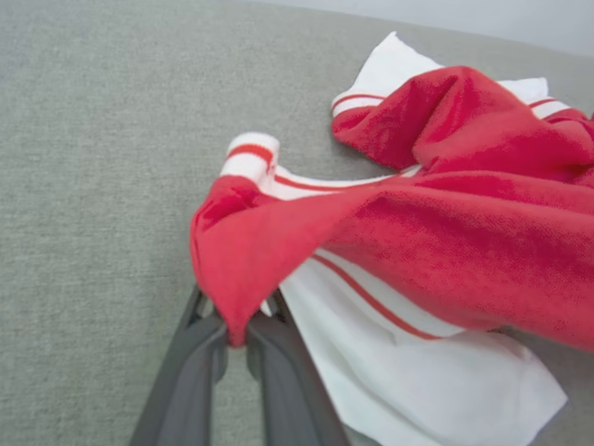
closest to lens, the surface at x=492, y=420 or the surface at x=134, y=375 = surface at x=134, y=375
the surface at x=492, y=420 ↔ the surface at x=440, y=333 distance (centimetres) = 3.4
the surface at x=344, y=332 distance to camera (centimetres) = 14.2
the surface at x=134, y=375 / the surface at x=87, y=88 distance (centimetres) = 14.9
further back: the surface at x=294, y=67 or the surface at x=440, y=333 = surface at x=294, y=67
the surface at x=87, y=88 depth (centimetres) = 18.5
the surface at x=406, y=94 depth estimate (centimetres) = 18.7
